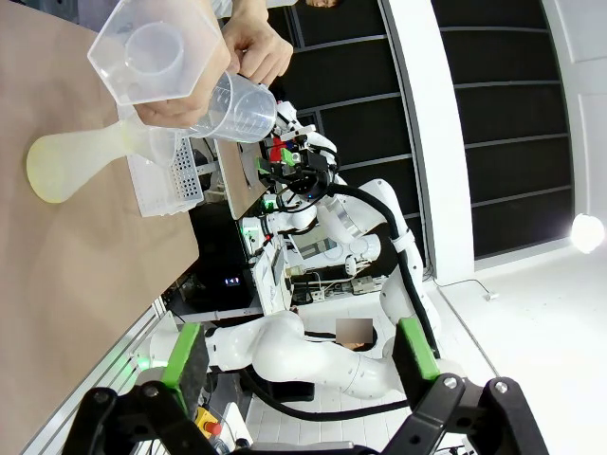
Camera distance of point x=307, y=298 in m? Roughly 4.77m.
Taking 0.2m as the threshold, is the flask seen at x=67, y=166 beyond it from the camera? Yes.
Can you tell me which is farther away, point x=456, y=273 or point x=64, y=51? Point x=456, y=273.
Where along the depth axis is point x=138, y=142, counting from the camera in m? Roughly 0.39m.
